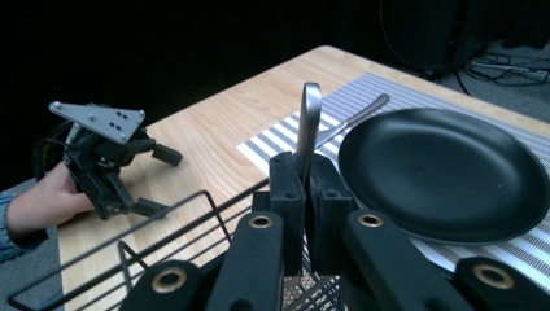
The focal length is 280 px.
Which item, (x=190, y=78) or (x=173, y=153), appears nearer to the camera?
(x=173, y=153)

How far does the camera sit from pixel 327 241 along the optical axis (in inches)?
3.03

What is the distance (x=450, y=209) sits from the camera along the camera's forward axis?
0.294 meters

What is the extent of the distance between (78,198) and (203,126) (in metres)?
0.213

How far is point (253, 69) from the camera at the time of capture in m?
1.346

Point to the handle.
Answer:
(309,119)

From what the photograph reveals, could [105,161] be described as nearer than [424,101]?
Yes

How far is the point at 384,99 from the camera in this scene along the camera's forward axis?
17.87 inches

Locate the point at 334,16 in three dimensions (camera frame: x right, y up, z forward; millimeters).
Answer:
(313, 734, 1480)

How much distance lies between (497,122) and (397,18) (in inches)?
50.90

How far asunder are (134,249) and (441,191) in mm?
356

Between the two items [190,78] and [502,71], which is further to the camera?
[502,71]

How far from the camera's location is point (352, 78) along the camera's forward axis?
527 mm

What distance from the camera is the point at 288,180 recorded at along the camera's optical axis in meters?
0.085

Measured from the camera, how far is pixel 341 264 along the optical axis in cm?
7.6

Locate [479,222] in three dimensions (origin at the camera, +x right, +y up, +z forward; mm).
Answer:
(201, -66, 275)

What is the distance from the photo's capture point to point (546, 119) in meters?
1.230

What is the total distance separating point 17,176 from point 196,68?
29.19 inches
